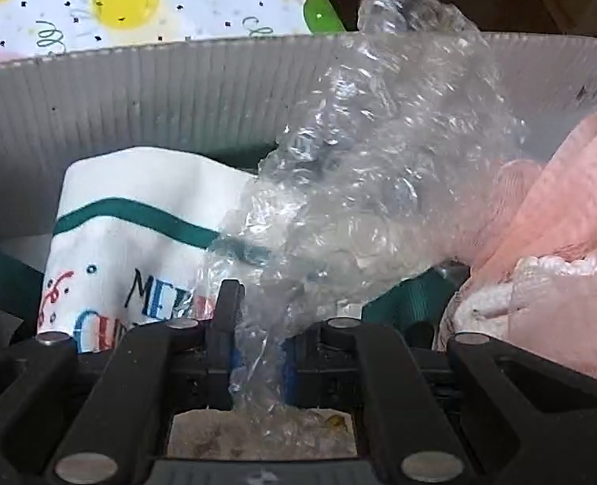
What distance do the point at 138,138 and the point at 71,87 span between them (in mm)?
34

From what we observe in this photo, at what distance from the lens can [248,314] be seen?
112 mm

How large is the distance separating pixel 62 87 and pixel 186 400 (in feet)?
0.343

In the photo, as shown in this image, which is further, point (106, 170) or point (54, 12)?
point (54, 12)

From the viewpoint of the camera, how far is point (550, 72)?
212 mm

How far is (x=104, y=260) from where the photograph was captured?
0.152 metres

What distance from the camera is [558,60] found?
20.6 cm

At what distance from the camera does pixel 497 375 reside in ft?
0.276

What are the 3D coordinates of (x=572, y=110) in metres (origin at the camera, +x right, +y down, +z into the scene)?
(0.124, -0.055, 0.240)

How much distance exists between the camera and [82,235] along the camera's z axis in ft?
0.508

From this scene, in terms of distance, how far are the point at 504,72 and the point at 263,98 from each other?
0.092 meters

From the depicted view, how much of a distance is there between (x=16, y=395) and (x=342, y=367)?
0.173ft

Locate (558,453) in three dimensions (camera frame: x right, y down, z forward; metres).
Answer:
(0.030, 0.025, 0.061)

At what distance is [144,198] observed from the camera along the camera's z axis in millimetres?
163

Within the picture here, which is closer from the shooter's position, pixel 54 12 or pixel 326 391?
pixel 326 391

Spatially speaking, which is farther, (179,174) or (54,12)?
(54,12)

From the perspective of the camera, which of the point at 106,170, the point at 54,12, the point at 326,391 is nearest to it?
the point at 326,391

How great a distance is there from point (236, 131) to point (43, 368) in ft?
0.420

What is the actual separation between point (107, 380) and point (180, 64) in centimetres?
10.8

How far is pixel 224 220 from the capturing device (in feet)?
0.523

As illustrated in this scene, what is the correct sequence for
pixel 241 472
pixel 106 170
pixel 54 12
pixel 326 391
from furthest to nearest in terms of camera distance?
1. pixel 54 12
2. pixel 106 170
3. pixel 326 391
4. pixel 241 472

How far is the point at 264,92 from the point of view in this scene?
0.183 meters

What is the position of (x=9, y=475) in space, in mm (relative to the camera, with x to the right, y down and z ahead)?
(-31, 27, 56)
